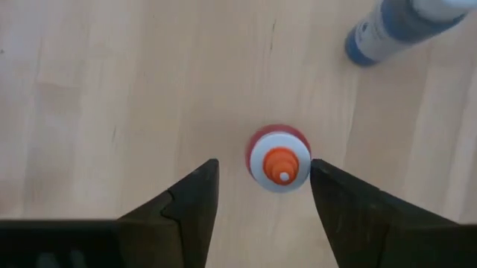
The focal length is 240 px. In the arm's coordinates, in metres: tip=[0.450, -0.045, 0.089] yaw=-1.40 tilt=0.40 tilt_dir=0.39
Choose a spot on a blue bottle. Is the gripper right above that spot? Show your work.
Blue bottle: pixel (405, 21)
Where the gripper would land: (261, 173)
Offset right in the picture ≈ 0.073 m
Offset up in the picture ≈ 0.076 m
Picture right, in the arm's axes = (cos(yaw), sin(yaw)) = (cos(-1.40), sin(-1.40)) = (0.170, -0.985)
Picture up, in the arm's axes = (-sin(yaw), cos(yaw)) = (0.985, 0.170)
Move = offset right × picture right + offset up × picture up = 0.073 × (0.170, -0.985) + 0.076 × (0.985, 0.170) = (0.087, -0.059) m
Target = tip + move = (0.450, -0.045) + (0.087, -0.059) = (0.537, -0.104) m
Distance to move = √(0.087² + (-0.059)²) = 0.105 m
Lined up (within 0.02 m)? 0.105 ≥ 0.02, so no
